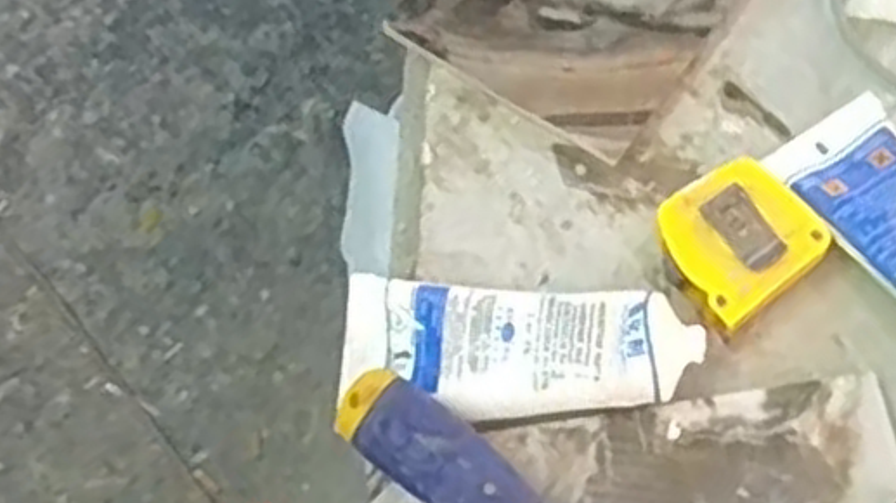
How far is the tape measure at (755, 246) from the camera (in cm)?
44.3
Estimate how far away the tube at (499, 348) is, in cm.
41.6
